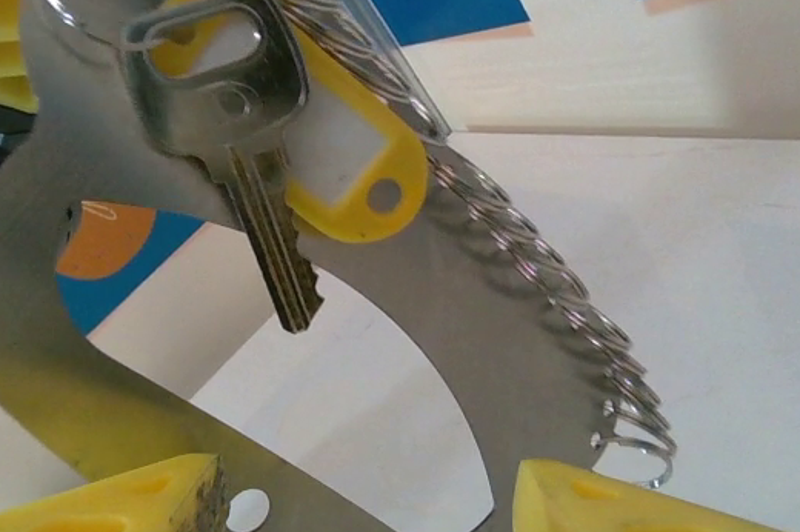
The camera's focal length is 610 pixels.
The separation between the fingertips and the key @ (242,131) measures 2 inches.
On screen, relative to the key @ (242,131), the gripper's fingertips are lower.
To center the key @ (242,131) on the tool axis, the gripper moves 1 inch to the left and 2 inches up.
